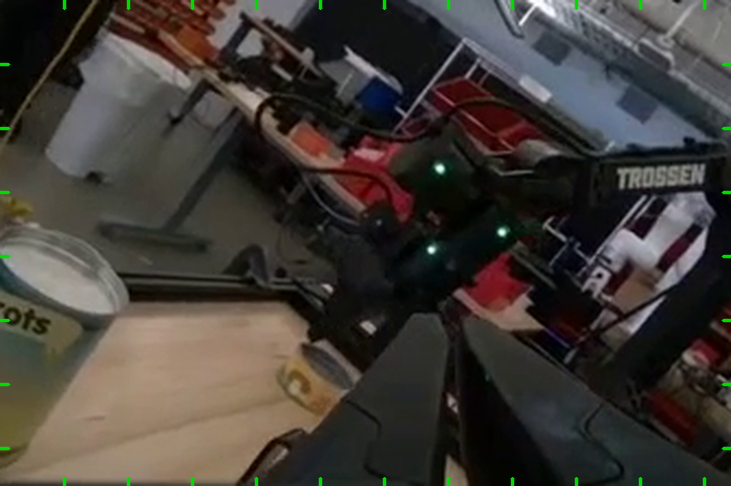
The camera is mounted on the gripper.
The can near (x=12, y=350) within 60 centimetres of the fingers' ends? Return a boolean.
true
